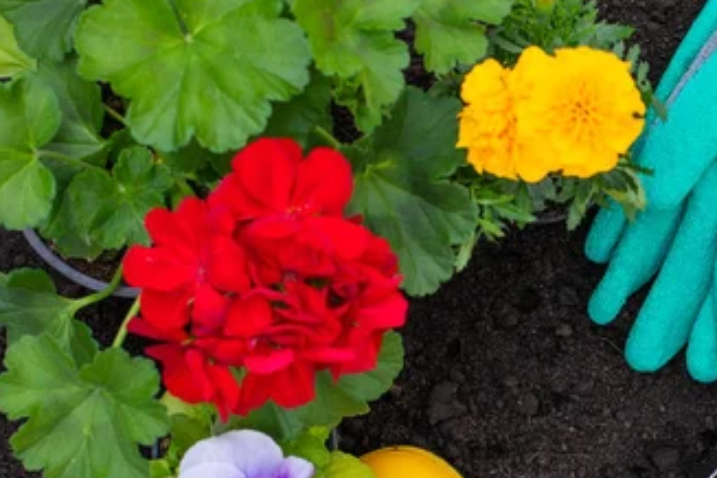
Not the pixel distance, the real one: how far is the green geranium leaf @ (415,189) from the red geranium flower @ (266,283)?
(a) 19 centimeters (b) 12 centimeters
(b) 12 centimeters
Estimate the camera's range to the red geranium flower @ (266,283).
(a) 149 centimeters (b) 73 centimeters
(b) 73 centimeters
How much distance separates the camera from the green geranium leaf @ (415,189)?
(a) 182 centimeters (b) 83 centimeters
(b) 83 centimeters
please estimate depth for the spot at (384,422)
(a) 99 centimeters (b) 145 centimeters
(a) 99 centimeters
